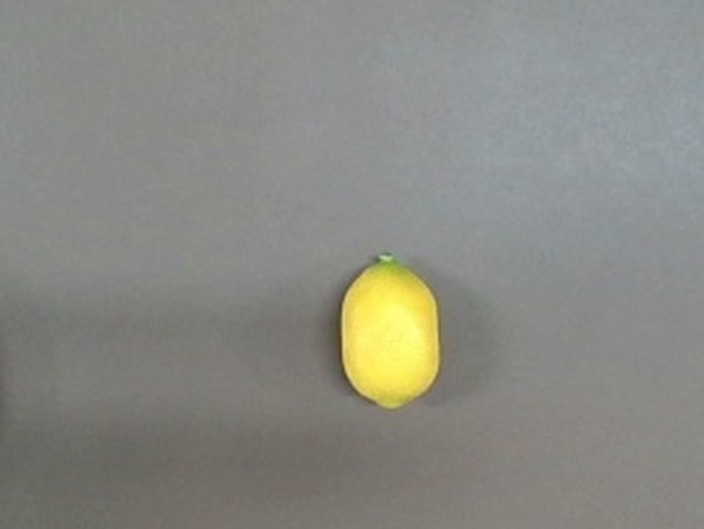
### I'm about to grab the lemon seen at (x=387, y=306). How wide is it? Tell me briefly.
The width across the lemon seen at (x=387, y=306) works out to 5.4 cm.

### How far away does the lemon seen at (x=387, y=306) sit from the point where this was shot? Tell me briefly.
The camera sees the lemon seen at (x=387, y=306) at a depth of 54.6 cm.

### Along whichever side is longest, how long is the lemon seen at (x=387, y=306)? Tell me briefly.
Physically, the lemon seen at (x=387, y=306) is about 8.9 cm in length.

